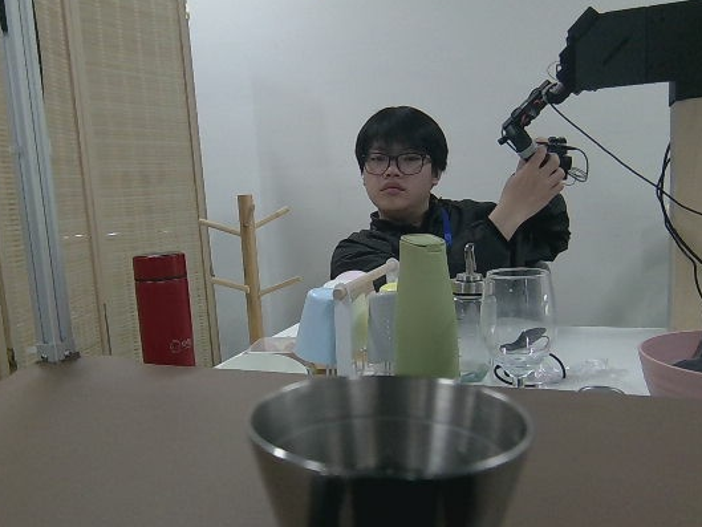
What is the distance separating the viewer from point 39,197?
689 millimetres

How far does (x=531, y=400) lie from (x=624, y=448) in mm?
107

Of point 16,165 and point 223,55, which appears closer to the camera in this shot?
point 16,165

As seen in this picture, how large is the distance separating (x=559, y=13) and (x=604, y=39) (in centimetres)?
135.3

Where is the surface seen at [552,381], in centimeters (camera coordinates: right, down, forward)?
(28.0, 16.4, 86.4)

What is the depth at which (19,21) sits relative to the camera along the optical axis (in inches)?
26.23

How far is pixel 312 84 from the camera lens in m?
2.563

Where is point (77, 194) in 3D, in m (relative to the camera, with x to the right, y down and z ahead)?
(-0.686, -0.173, 1.531)

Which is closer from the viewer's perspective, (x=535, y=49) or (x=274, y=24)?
(x=535, y=49)

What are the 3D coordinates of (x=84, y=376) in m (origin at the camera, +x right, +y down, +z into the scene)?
(-0.294, 0.124, 0.664)

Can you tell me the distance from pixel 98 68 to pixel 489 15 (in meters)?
1.427

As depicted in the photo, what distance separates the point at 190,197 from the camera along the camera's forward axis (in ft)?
6.121

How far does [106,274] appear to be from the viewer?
5.279 ft

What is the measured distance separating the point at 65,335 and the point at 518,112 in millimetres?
881

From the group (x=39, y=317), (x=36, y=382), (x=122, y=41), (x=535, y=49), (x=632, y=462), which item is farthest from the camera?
(x=535, y=49)

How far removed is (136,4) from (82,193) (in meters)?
0.559

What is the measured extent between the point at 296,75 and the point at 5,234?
64.21 inches

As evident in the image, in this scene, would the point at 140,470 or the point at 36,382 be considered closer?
the point at 140,470

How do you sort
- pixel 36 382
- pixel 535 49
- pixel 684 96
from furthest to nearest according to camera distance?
pixel 535 49
pixel 684 96
pixel 36 382

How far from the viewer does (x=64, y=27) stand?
58.87 inches

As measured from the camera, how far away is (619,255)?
7.503 ft

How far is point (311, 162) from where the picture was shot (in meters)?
2.606

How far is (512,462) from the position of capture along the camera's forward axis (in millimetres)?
202
